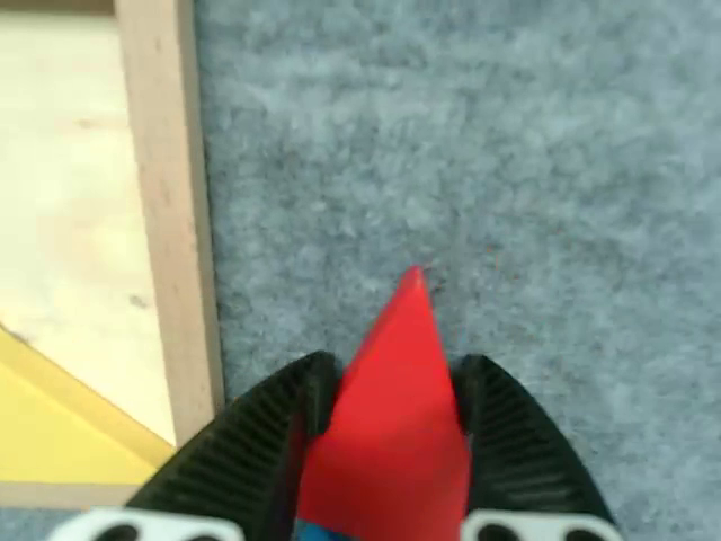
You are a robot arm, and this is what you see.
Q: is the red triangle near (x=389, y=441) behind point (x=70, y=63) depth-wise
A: yes
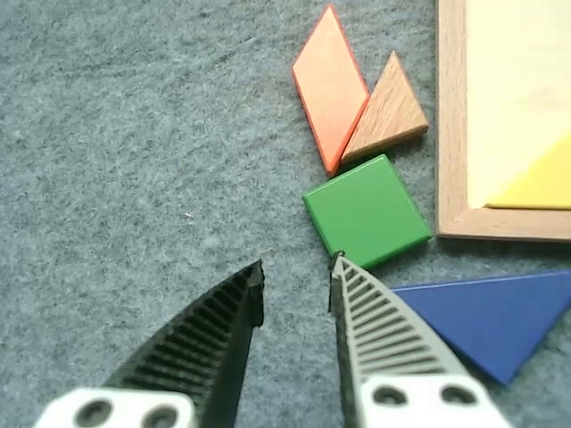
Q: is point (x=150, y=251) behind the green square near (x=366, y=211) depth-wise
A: yes
